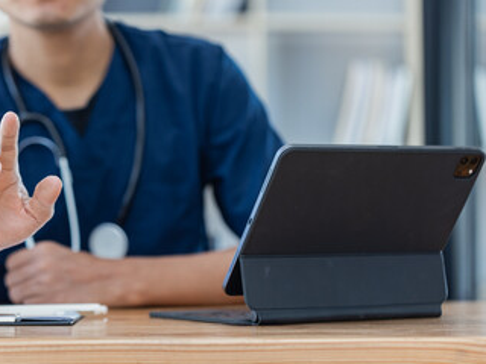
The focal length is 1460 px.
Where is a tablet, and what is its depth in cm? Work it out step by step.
Location: (347, 234)
Endpoints: (152, 316), (480, 167)
Span in the image = sqrt((480 - 152)^2 + (316 - 167)^2) = 360 px
Real span ≈ 35.6 cm
Distance from the camera = focal length * real span / span in the image = 1460 * 35.6 / 360 = 144.4 cm
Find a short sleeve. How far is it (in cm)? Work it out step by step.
Location: (237, 144)
Endpoints: (224, 52), (240, 232)
Span in the image = sqrt((240 - 224)^2 + (232 - 52)^2) = 181 px
Real span ≈ 25.6 cm
Distance from the camera = focal length * real span / span in the image = 1460 * 25.6 / 181 = 206.5 cm
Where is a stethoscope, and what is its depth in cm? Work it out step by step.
Location: (107, 231)
Endpoints: (6, 43), (107, 255)
Span in the image = sqrt((107 - 6)^2 + (255 - 43)^2) = 235 px
Real span ≈ 31.1 cm
Distance from the camera = focal length * real span / span in the image = 1460 * 31.1 / 235 = 193.2 cm
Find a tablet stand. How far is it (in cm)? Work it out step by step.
Location: (342, 287)
Endpoints: (243, 288), (445, 284)
Span in the image = sqrt((445 - 243)^2 + (288 - 284)^2) = 202 px
Real span ≈ 20.2 cm
Distance from the camera = focal length * real span / span in the image = 1460 * 20.2 / 202 = 146.0 cm
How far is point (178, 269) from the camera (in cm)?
181.7
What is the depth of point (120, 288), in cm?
177.6
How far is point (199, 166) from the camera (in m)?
2.08
